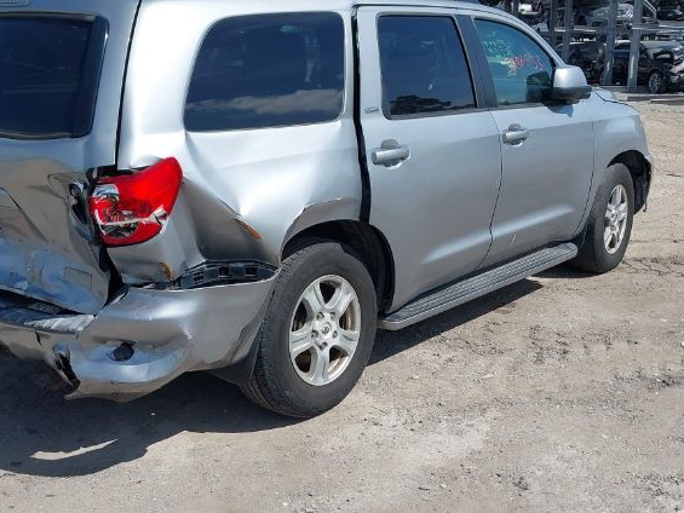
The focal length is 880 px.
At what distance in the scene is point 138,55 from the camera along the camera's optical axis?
3418 millimetres

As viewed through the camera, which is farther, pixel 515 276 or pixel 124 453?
pixel 515 276

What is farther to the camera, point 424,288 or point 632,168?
point 632,168

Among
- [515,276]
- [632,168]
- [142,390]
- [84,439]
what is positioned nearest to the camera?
[142,390]

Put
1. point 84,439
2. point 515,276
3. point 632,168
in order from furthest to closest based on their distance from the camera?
point 632,168 → point 515,276 → point 84,439

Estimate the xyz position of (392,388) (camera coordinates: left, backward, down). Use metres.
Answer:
(-0.26, -4.61, 0.69)

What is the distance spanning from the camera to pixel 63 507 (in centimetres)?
348

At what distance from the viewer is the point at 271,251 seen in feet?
12.1

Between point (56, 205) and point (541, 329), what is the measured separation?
3.20 meters

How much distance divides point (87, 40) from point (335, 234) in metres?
1.47

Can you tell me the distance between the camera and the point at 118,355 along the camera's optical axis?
135 inches

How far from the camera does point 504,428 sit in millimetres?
4179

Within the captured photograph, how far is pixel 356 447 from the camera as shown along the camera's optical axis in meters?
4.01

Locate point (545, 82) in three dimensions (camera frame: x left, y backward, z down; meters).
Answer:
(-1.30, -5.64, -1.11)

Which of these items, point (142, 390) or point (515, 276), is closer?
point (142, 390)

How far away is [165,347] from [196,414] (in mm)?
946

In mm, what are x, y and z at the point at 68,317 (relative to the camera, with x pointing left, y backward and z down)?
(1091, -3470, 244)

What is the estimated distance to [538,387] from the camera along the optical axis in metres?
4.65

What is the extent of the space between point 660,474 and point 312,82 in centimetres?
229

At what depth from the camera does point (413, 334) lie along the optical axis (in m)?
5.40

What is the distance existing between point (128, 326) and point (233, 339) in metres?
0.48

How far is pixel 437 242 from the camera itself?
4684 mm

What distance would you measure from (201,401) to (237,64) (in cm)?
173
